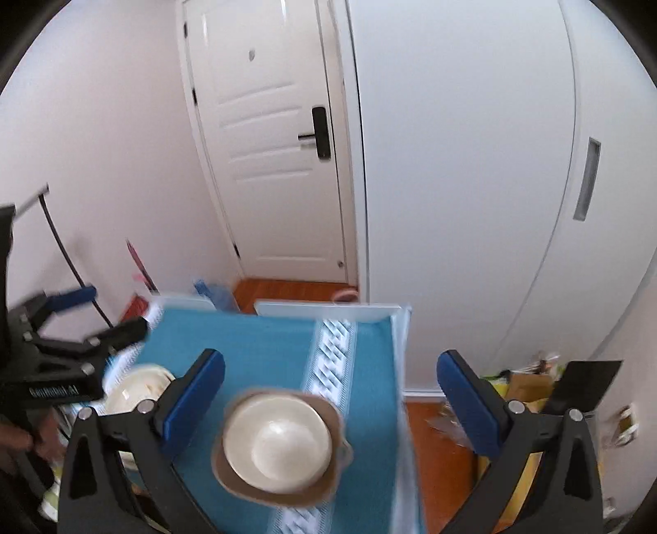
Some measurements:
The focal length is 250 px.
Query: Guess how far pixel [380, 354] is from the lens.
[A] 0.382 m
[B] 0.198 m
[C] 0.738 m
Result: A
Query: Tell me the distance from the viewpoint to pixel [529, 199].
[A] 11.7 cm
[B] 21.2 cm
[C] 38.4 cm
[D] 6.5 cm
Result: C
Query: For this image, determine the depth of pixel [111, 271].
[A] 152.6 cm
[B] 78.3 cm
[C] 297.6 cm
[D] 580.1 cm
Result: B
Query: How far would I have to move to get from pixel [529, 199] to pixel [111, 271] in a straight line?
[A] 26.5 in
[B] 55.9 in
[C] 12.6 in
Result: B
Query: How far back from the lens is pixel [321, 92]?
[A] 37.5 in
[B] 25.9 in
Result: A
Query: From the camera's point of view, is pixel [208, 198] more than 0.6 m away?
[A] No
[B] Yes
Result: B
